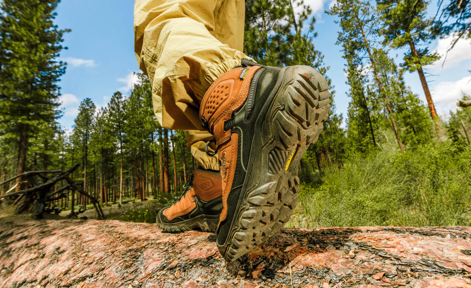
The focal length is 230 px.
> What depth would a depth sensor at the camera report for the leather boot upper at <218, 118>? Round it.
The picture puts the leather boot upper at <218, 118> at a depth of 35cm.
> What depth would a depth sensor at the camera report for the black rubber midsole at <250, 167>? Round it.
The picture puts the black rubber midsole at <250, 167> at a depth of 32cm.
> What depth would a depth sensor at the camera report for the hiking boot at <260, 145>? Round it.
The picture puts the hiking boot at <260, 145> at a depth of 32cm.
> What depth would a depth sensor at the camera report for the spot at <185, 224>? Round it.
The picture puts the spot at <185, 224> at a depth of 48cm.
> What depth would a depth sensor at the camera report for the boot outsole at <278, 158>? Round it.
The picture puts the boot outsole at <278, 158> at a depth of 31cm.
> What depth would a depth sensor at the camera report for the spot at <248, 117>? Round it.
The picture puts the spot at <248, 117> at a depth of 33cm.
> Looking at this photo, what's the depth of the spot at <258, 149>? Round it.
The picture puts the spot at <258, 149> at a depth of 32cm.
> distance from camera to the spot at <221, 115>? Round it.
The spot at <221, 115> lies at roughly 35cm from the camera.
